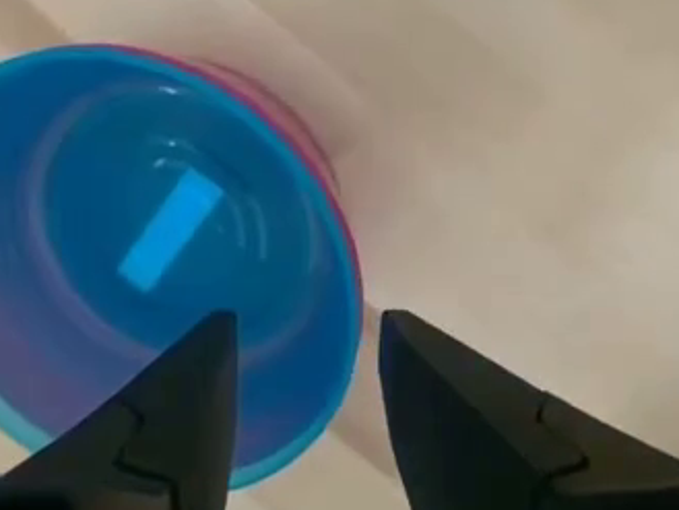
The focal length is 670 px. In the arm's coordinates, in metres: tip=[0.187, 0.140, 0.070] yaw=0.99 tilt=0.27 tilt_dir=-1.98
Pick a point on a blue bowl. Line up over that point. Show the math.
Blue bowl: at (116, 209)
Spot straight below the gripper: (374, 173)
Error right in the image ≈ -0.073 m
Error up in the image ≈ -0.014 m
Image right, in the arm's axes = (cos(yaw), sin(yaw)) = (cos(0.99), sin(0.99)) = (0.549, 0.836)
Image up, in the arm's axes = (-sin(yaw), cos(yaw)) = (-0.836, 0.549)
Move = error right × image right + error up × image up = -0.073 × (0.549, 0.836) + (-0.014) × (-0.836, 0.549) = (-0.028, -0.069) m
New position = tip + move = (0.187, 0.140) + (-0.028, -0.069) = (0.159, 0.071) m
Distance to move = √((-0.028)² + (-0.069)²) = 0.074 m
Lined up before moving (within 0.02 m)? 0.074 ≥ 0.02, so no
